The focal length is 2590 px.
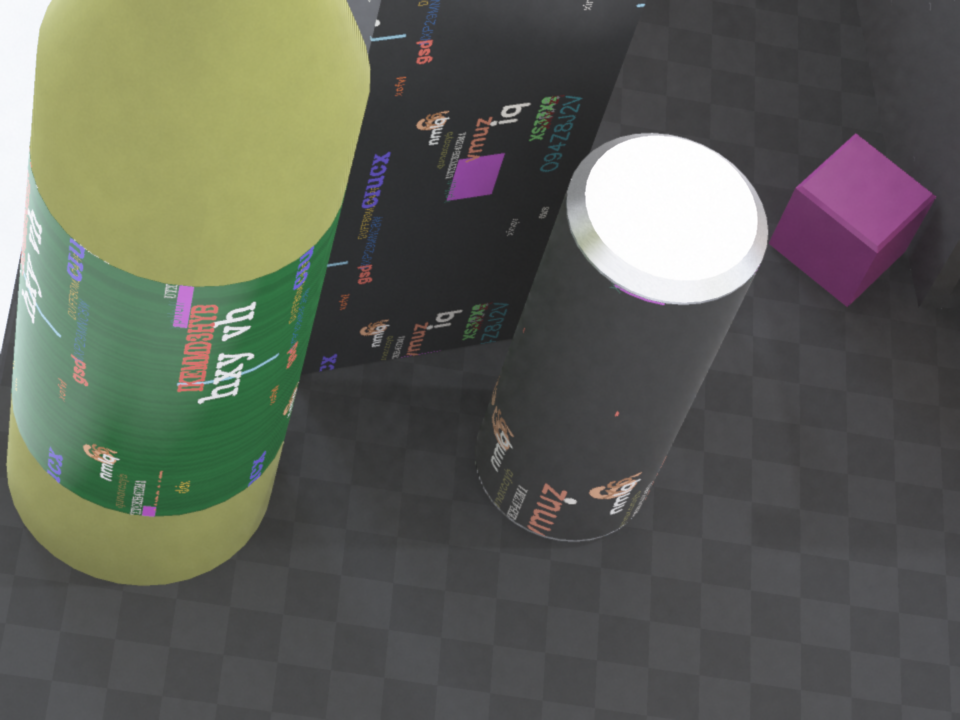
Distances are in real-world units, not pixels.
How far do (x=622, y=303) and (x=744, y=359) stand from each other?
15.9 cm

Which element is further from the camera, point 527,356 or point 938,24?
point 938,24

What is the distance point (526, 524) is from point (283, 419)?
95 millimetres

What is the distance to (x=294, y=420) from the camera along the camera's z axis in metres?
0.76

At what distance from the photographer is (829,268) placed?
2.676ft

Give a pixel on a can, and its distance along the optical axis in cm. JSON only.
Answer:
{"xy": [618, 333], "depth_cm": 66.3}

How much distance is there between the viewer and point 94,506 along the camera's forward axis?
69.0cm

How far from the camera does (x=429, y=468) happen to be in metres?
0.76

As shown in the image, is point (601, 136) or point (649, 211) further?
point (601, 136)

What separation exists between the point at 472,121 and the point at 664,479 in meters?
0.15

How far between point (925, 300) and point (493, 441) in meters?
0.17

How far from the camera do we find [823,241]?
2.657 ft

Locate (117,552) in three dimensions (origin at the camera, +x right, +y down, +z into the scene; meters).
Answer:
(-0.099, 0.053, 0.707)

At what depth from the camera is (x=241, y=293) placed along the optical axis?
60.7 centimetres

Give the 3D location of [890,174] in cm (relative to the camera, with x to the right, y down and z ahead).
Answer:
(12.9, -5.8, 81.2)

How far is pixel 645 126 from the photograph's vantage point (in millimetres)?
847

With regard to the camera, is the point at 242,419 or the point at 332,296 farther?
the point at 332,296

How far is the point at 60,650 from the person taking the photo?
70.8 centimetres
